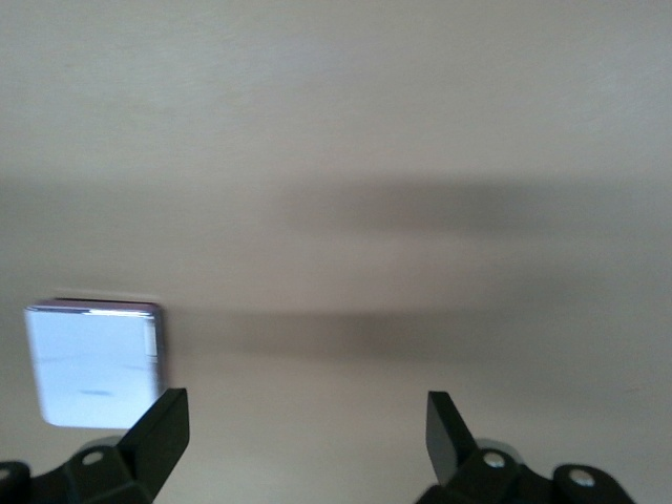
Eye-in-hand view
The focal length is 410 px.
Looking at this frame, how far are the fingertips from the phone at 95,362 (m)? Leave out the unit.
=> 0.163
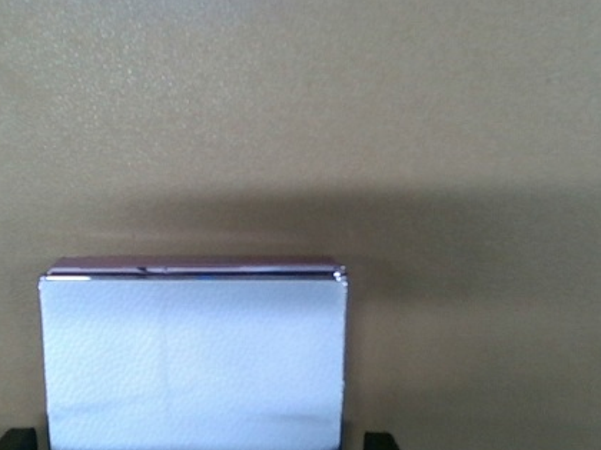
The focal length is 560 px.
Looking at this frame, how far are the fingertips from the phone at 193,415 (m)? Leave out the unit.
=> 0.038
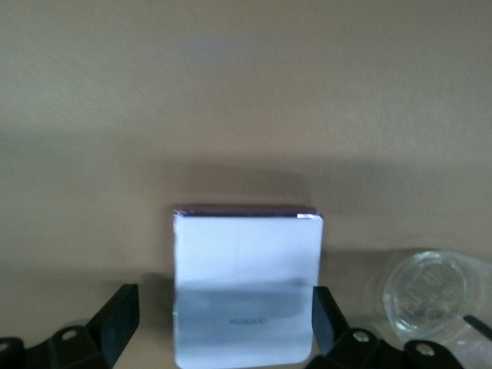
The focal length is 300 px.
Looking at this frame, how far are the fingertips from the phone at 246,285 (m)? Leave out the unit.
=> 0.015
